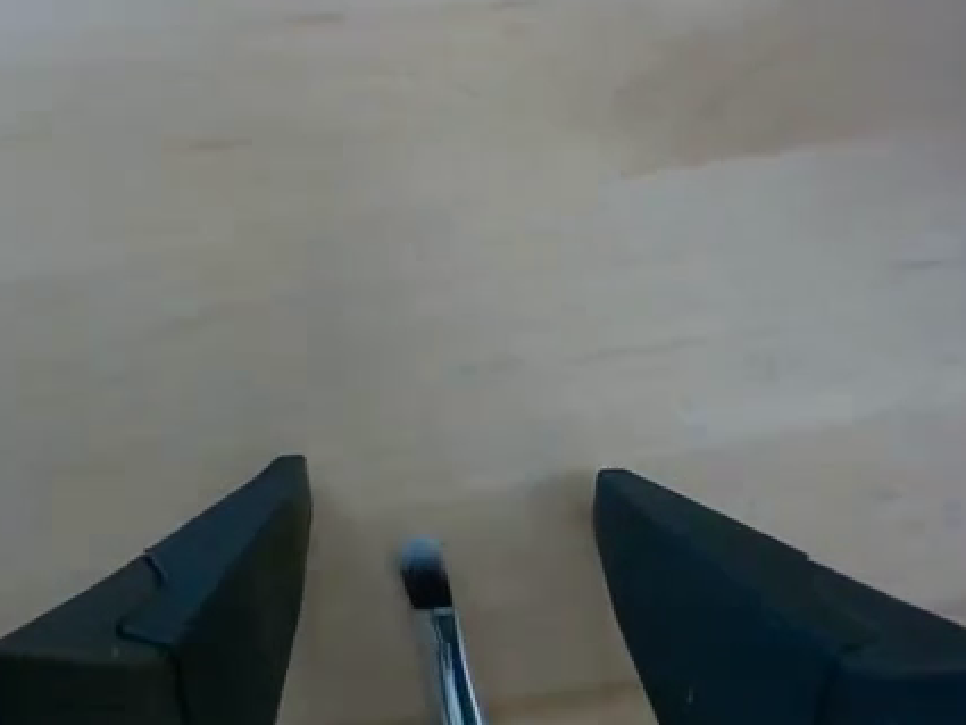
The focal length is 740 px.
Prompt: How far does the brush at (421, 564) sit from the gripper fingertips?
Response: 1.4 centimeters away.

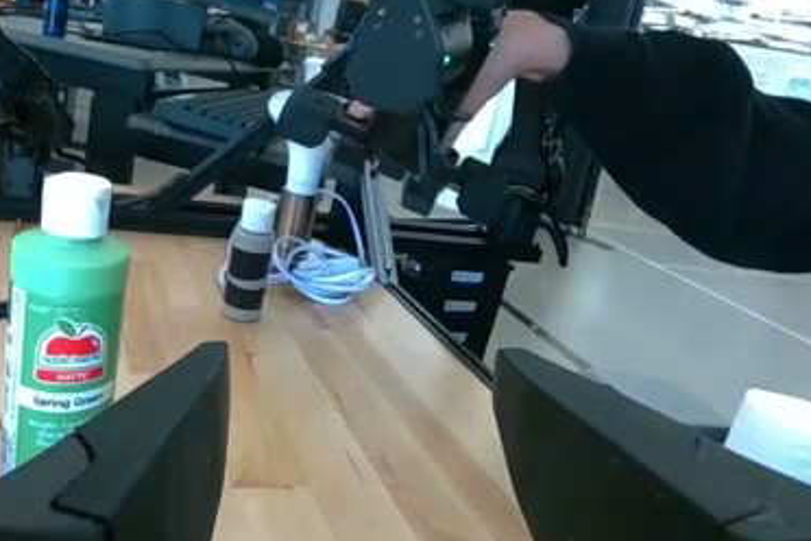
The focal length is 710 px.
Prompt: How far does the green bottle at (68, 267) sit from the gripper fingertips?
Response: 21.3 centimeters away.

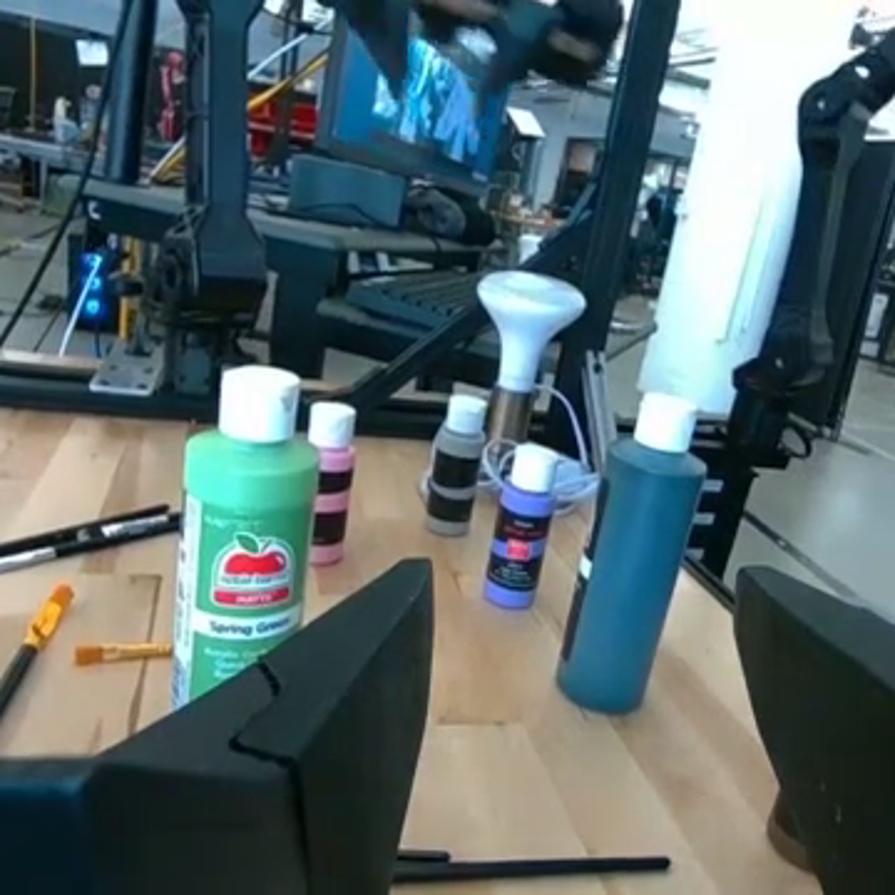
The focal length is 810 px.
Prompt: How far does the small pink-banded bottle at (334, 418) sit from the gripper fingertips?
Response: 40.8 centimeters away.

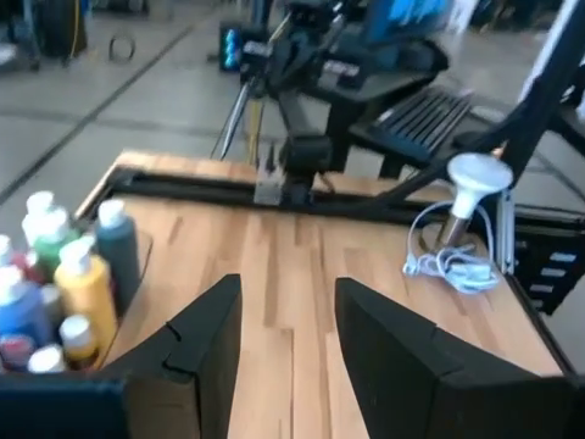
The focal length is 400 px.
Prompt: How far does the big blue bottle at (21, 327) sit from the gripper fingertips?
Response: 35.5 centimeters away.

